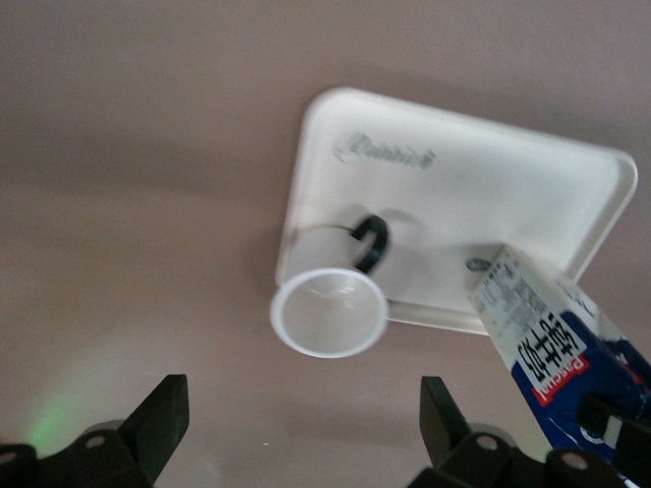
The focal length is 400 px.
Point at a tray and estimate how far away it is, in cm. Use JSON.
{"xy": [462, 185], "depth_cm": 36.1}
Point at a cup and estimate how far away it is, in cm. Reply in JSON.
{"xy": [329, 312], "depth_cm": 38.1}
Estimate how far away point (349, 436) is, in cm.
54.5
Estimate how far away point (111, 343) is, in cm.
45.2
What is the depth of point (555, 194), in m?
0.366
